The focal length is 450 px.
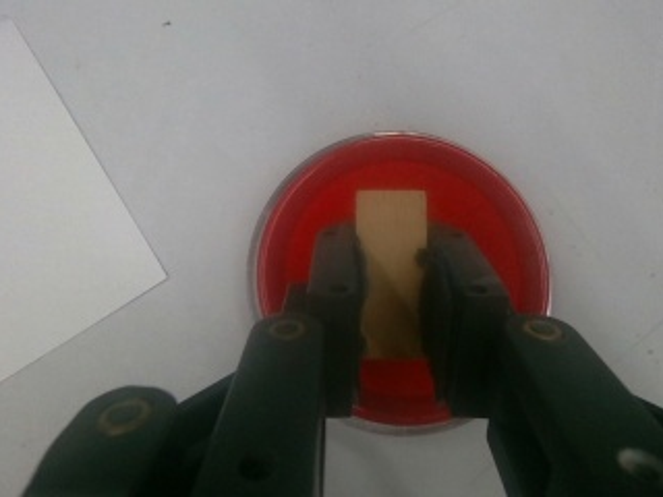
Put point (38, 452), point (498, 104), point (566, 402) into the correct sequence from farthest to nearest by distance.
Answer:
point (498, 104), point (38, 452), point (566, 402)

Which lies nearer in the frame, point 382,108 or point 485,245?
point 485,245

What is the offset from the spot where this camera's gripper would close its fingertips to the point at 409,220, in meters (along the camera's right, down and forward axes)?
(0.002, -0.012, -0.018)

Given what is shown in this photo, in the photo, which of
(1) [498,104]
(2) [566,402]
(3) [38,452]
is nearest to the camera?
(2) [566,402]

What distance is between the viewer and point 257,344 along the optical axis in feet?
0.225

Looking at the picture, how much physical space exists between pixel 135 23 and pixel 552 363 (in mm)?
154

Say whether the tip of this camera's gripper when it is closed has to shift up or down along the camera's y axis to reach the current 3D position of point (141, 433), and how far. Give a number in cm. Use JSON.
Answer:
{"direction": "down", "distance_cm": 1.6}

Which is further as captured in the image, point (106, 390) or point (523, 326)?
point (106, 390)

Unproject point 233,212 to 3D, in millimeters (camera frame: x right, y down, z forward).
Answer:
(-28, -11, 133)

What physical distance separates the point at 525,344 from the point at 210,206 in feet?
0.317

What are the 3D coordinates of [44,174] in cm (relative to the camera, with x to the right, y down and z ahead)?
(-8.3, -2.1, 13.4)

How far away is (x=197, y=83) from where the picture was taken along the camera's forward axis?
0.142 m

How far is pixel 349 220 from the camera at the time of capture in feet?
0.394

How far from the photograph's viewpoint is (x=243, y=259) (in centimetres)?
13.0

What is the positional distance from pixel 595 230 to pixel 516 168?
30 mm

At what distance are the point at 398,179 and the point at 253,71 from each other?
6.0 centimetres

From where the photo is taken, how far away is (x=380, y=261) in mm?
94

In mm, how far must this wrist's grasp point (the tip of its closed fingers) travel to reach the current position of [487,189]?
38

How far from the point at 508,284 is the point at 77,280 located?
0.118m

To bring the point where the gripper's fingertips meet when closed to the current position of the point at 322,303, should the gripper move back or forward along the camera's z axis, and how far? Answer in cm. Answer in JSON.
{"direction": "back", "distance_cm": 3.7}

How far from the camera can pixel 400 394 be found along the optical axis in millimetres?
109

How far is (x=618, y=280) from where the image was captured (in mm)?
130

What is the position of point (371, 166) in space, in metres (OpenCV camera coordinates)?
(0.011, -0.022, 0.123)

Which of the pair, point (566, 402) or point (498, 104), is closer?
point (566, 402)

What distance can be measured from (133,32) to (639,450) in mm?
165

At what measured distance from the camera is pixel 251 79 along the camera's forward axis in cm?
14.2

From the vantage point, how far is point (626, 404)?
0.176ft
